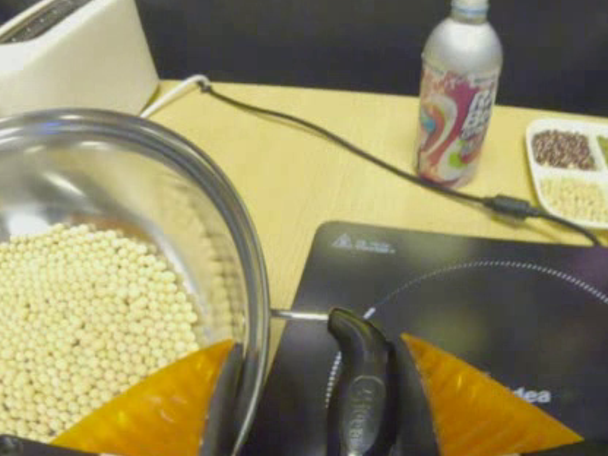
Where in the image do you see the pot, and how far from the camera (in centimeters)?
(28, 196), 24.4 centimeters

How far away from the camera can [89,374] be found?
0.191 metres

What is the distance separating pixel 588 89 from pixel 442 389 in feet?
2.046

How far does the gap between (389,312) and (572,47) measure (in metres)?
0.494

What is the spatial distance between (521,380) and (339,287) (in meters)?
0.133

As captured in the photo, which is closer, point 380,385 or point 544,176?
point 380,385

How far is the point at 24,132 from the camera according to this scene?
0.745 feet

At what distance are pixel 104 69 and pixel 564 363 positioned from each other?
19.30 inches

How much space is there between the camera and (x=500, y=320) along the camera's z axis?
272mm

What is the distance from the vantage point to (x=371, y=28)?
1.790ft

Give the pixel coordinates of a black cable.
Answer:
(363, 161)

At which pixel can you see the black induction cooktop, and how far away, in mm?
(553,328), 262 mm

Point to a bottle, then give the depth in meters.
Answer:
[458, 86], 0.342 meters

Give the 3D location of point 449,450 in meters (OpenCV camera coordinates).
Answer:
(0.030, 0.055, 0.087)

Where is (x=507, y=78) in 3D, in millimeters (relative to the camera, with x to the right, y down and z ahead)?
(280, -224, 567)

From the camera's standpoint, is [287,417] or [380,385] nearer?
[380,385]

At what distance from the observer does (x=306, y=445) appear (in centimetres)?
21.9

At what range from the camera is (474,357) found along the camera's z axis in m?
0.256

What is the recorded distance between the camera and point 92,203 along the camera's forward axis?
0.244 meters

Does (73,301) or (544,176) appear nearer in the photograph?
(73,301)

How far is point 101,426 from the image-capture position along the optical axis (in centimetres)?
9.4
